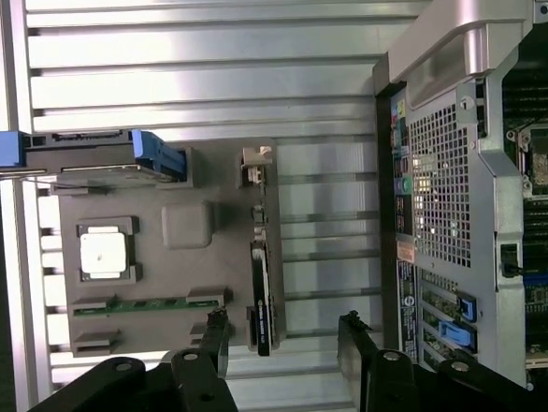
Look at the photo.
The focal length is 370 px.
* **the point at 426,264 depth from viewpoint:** 11.9 in
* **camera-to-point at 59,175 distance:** 8.8 in
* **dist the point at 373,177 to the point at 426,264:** 4.4 in
